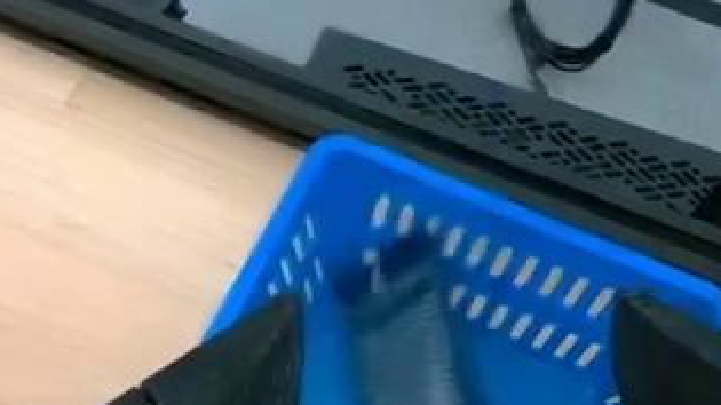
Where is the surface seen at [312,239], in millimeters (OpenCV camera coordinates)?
(-12, 10, 194)

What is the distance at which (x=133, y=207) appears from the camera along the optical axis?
238mm

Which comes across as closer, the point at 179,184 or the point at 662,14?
the point at 179,184

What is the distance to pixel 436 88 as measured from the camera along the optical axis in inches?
24.18

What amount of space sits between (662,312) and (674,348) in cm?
1.0

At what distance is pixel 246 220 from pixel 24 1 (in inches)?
4.45

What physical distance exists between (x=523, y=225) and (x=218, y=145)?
11.7 centimetres

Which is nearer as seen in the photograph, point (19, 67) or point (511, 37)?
point (19, 67)

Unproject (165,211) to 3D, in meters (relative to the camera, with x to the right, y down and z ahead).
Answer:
(-0.062, 0.003, 0.237)

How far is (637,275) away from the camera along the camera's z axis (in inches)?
6.87

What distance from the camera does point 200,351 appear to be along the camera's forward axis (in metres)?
0.083

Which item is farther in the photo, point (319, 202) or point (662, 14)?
point (662, 14)

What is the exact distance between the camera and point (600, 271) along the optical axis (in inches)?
6.99

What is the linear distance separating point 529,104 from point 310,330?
0.448m

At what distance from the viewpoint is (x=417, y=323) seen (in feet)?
0.643

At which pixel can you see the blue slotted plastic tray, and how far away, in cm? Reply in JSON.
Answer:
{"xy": [545, 385], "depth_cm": 20.9}

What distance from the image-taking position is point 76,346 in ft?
0.705

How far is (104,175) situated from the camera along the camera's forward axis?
0.795ft
